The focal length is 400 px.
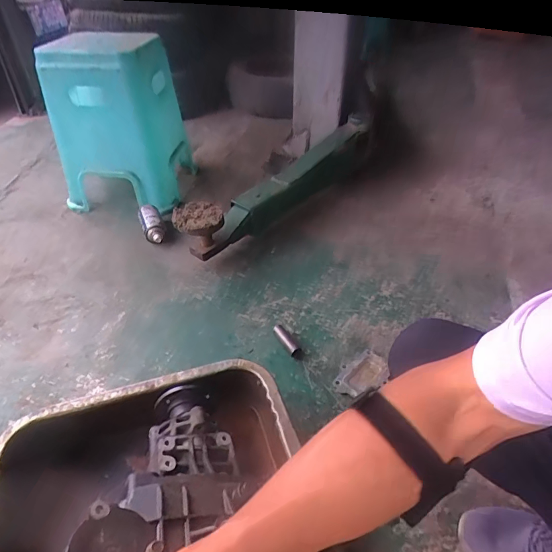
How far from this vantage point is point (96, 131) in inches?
43.90

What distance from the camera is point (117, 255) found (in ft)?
3.618

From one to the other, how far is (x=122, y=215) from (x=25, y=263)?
0.946ft

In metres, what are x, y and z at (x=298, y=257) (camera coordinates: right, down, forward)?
(0.062, -0.051, 1.113)

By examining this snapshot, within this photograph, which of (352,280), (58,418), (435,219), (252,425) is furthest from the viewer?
(435,219)

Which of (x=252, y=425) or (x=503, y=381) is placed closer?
(x=503, y=381)

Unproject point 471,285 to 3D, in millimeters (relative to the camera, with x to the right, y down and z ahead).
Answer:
(505, 23, 1041)

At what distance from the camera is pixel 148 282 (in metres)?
1.026

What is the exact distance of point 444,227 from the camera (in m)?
1.182

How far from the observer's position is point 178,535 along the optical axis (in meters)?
0.444

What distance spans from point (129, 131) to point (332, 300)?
70.5 centimetres

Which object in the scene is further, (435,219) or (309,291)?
(435,219)

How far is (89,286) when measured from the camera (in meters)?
1.040

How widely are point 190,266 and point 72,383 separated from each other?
389 mm

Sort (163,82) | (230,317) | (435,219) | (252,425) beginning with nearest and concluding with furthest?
(252,425)
(230,317)
(163,82)
(435,219)

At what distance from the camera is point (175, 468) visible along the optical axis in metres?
0.527

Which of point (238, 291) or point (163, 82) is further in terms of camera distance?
point (163, 82)

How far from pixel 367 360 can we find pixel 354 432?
22.99 inches

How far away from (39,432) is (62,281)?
536 millimetres

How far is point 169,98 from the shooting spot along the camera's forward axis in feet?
4.002

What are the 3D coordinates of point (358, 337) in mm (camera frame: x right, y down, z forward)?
(184, 137, 902)

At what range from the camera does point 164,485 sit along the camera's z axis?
0.485m

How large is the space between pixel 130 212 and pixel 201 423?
0.794 m
